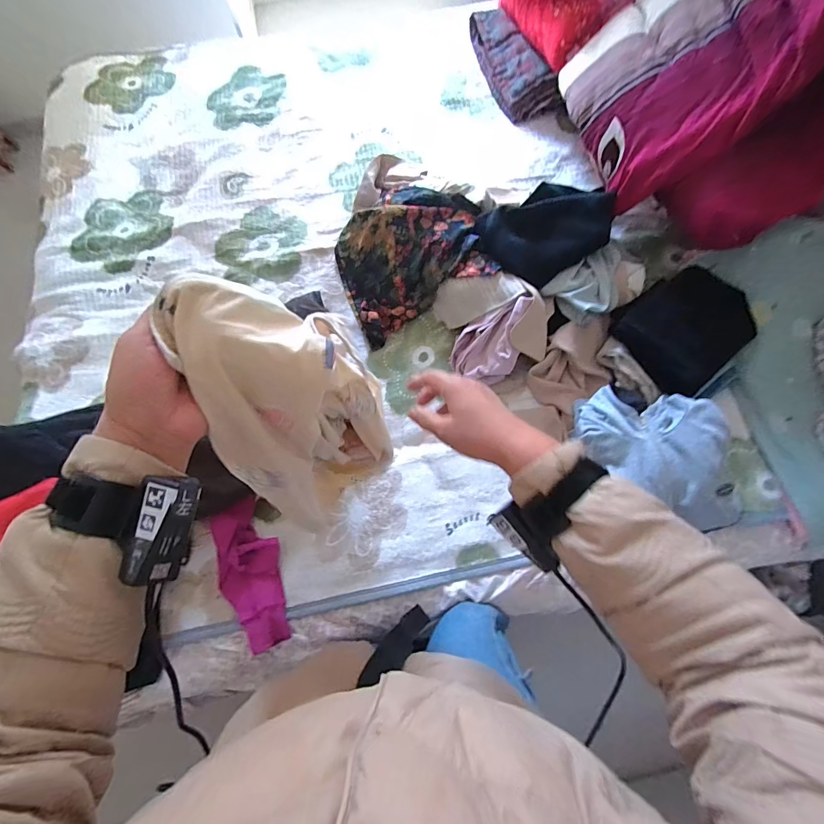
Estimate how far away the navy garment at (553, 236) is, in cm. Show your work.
Edges: (501, 268), (613, 193)
True size ~ 32.1 cm
Apparent size = sqrt((613 - 501)**2 + (268 - 193)**2) = 135 px
Focal length ~ 390 px
Depth = focal length * true size / apparent size = 390 * 32.1 / 135 = 92.7 cm
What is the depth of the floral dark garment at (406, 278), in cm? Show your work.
Edges: (347, 298), (482, 207)
True size ~ 40.5 cm
Apparent size = sqrt((482 - 347)**2 + (298 - 207)**2) = 163 px
Depth = focal length * true size / apparent size = 390 * 40.5 / 163 = 96.9 cm
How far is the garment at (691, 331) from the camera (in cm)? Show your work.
Edges: (644, 371), (739, 288)
True size ~ 29.9 cm
Apparent size = sqrt((739 - 644)**2 + (371 - 288)**2) = 126 px
Depth = focal length * true size / apparent size = 390 * 29.9 / 126 = 92.5 cm
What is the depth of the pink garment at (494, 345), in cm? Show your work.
Edges: (523, 294), (491, 385)
True size ~ 23.0 cm
Apparent size = sqrt((523 - 491)**2 + (385 - 294)**2) = 96 px
Depth = focal length * true size / apparent size = 390 * 23.0 / 96 = 93.4 cm
